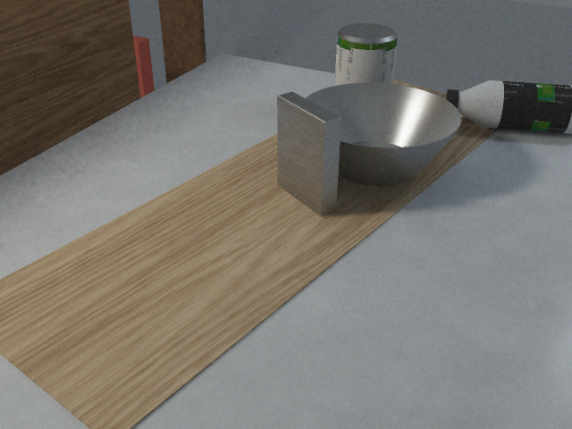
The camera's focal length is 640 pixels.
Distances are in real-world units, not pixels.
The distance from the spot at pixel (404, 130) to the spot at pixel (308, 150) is 0.190 metres.
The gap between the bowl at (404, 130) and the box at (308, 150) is 0.013 metres.
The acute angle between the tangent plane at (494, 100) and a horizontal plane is 58 deg.
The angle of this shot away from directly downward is 57 deg.
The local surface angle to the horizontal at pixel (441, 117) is 62 deg.
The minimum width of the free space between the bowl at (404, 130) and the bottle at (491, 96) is 0.061 metres.
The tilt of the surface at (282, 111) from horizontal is 90 deg.
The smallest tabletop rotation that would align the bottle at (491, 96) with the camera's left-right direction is 9 deg.
